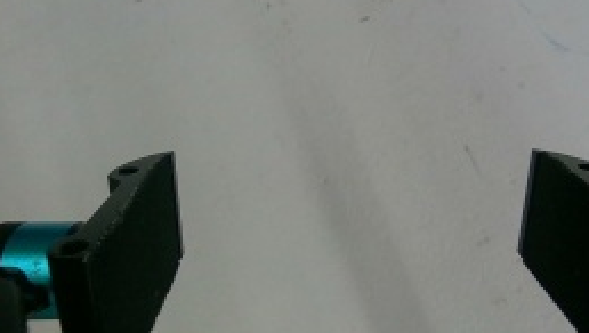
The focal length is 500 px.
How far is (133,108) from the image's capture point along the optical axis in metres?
0.261

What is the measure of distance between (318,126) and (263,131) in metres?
0.028

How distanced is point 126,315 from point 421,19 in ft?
0.732

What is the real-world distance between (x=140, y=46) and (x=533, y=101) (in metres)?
0.205

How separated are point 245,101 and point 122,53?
0.242 feet

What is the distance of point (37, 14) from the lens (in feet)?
0.902

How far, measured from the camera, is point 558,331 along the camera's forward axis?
0.225 meters

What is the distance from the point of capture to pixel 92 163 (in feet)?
0.846

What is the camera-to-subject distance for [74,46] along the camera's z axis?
10.62 inches

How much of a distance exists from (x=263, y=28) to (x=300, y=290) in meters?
0.136

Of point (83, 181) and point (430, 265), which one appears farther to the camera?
point (83, 181)

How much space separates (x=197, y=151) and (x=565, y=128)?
182 millimetres

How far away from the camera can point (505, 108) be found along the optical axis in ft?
0.799

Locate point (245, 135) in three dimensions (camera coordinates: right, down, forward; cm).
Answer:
(-2.5, -1.6, 25.3)

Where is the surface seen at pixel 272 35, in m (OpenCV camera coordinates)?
(-0.011, -0.069, 0.260)

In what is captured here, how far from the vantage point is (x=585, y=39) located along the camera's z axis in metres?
0.246

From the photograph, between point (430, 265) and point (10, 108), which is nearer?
point (430, 265)

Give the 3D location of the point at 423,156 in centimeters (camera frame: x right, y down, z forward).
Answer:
(6.3, -0.5, 24.3)

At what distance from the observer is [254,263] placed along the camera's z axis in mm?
242

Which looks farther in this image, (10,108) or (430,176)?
(10,108)

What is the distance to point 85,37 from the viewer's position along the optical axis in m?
0.270
